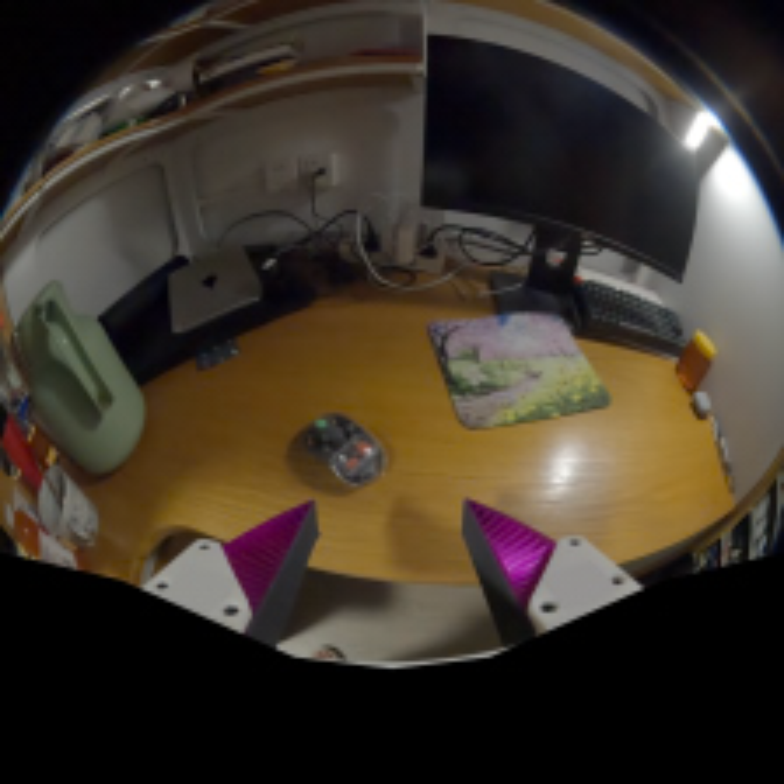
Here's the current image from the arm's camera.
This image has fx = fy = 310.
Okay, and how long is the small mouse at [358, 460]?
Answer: 8.6 cm.
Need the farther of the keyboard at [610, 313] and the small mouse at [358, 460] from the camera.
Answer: The keyboard.
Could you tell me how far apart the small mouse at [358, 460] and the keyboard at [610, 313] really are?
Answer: 53.2 cm.
